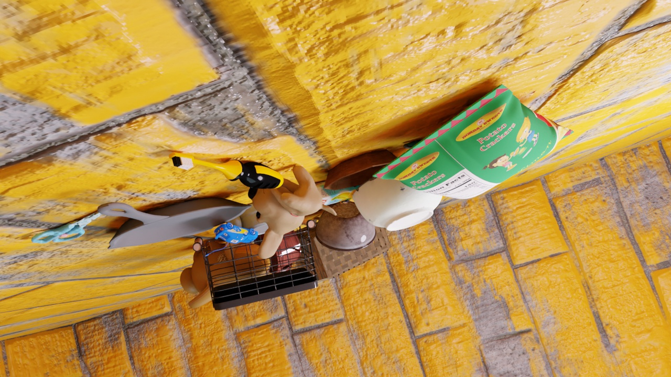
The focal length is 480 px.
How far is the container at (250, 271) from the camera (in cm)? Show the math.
Opposite edges: (189, 279), (314, 256)
Actual span: about 26.2 cm
Apparent span = sqrt((314 - 189)^2 + (279 - 256)^2) = 127 px
Depth = focal length * actual span / apparent span = 480 * 26.2 / 127 = 99.0 cm
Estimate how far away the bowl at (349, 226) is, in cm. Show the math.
Opposite edges: (314, 228), (375, 228)
Actual span: about 14.3 cm
Apparent span = 375 - 314 = 61 px
Depth = focal length * actual span / apparent span = 480 * 14.3 / 61 = 112.5 cm
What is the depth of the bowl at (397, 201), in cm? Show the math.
Opposite edges: (354, 192), (429, 218)
Actual span: about 13.2 cm
Apparent span = sqrt((429 - 354)^2 + (218 - 192)^2) = 79 px
Depth = focal length * actual span / apparent span = 480 * 13.2 / 79 = 80.2 cm
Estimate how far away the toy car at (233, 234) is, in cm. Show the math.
Opposite edges: (215, 229), (255, 239)
Actual span: about 6.9 cm
Apparent span = sqrt((255 - 215)^2 + (239 - 229)^2) = 41 px
Depth = focal length * actual span / apparent span = 480 * 6.9 / 41 = 80.8 cm
